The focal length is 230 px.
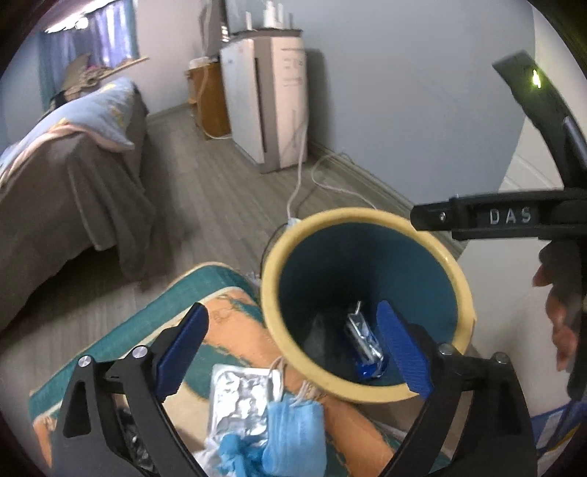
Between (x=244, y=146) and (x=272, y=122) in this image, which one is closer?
(x=272, y=122)

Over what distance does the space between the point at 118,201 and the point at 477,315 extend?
940 mm

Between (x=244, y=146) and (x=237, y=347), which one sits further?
(x=244, y=146)

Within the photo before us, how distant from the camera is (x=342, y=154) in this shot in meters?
0.826

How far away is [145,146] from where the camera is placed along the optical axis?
135.9 cm

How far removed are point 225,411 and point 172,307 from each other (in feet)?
0.458

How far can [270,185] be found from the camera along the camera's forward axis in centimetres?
84.4

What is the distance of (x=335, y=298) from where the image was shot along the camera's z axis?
0.411 m

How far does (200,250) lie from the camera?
2.060 feet

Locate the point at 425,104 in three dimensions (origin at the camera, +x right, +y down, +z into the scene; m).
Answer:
(0.337, -0.353, 0.425)

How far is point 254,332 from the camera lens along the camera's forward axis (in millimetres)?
227

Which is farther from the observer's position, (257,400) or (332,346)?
(332,346)

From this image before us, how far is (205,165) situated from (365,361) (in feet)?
3.429

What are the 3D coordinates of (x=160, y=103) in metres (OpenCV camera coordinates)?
(-1.668, -1.740, 2.059)

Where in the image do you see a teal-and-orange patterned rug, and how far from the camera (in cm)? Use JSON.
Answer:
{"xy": [235, 312], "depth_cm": 24.5}

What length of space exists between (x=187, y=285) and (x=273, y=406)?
0.600 feet

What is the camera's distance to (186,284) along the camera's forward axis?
26.5 centimetres

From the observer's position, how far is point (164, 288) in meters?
0.537
